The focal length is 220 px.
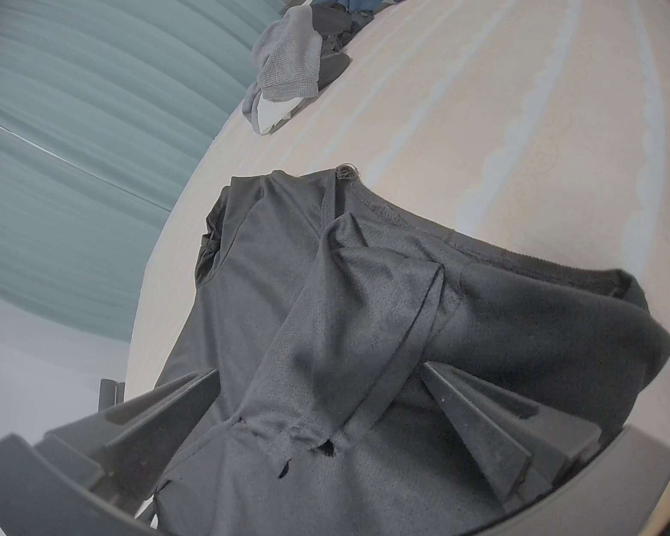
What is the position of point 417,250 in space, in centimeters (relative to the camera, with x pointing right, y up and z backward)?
(4.4, 0.9, -11.6)

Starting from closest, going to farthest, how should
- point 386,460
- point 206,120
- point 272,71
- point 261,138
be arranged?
point 386,460, point 272,71, point 261,138, point 206,120

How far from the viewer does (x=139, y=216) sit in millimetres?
1189

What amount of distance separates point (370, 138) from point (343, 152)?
28 mm

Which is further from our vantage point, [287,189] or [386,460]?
[287,189]

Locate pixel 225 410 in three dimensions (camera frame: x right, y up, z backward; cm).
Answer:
(-9.5, -12.9, -16.4)

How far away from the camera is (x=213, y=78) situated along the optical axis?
955mm

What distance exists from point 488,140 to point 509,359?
117mm

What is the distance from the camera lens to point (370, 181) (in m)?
0.16

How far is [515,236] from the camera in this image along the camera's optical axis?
3.42 inches

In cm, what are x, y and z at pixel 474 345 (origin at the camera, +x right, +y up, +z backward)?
(5.9, -3.3, -8.4)

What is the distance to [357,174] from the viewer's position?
0.17 metres

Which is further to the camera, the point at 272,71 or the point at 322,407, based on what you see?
the point at 272,71

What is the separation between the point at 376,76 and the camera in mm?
199

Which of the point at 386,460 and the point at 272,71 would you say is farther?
the point at 272,71

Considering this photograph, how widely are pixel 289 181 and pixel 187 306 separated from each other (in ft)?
0.92

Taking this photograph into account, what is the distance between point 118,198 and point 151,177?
0.942ft

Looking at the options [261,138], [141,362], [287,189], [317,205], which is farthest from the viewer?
[141,362]

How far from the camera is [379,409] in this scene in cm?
9.4

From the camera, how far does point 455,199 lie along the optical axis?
0.367 feet

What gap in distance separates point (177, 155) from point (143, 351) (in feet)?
4.08

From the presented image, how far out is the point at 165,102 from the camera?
0.89 meters

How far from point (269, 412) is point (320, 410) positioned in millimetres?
40
